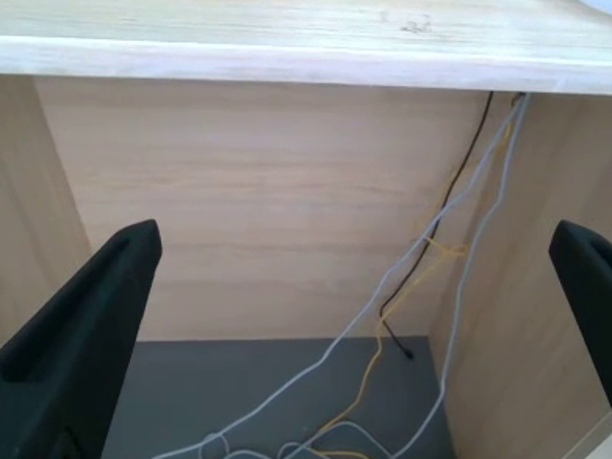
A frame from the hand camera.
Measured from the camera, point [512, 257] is 86 cm away.
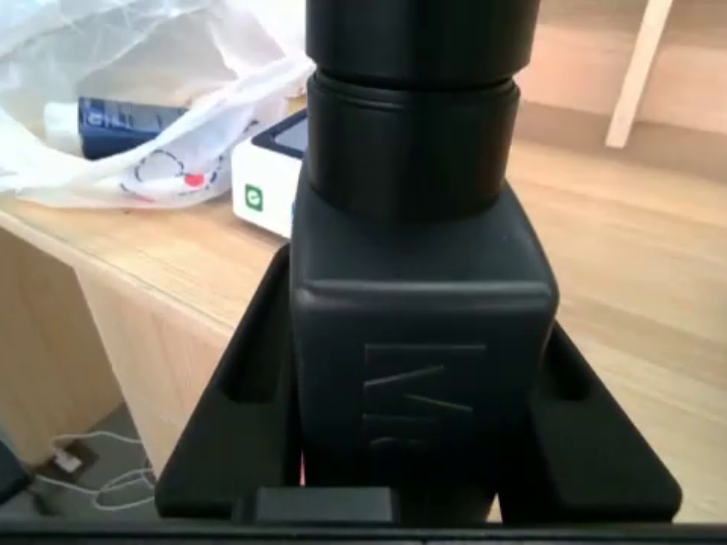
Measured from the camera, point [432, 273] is 7 cm away.
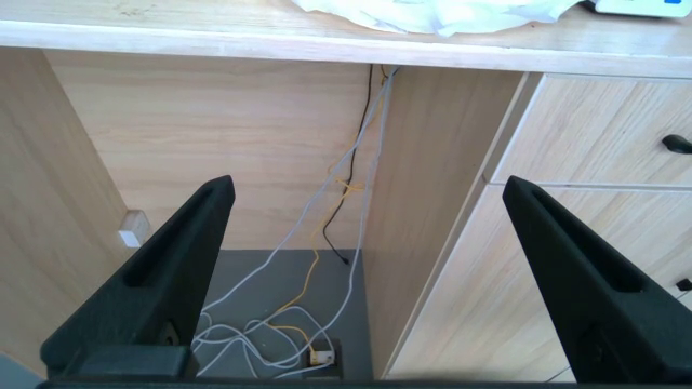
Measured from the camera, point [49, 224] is 78 cm away.
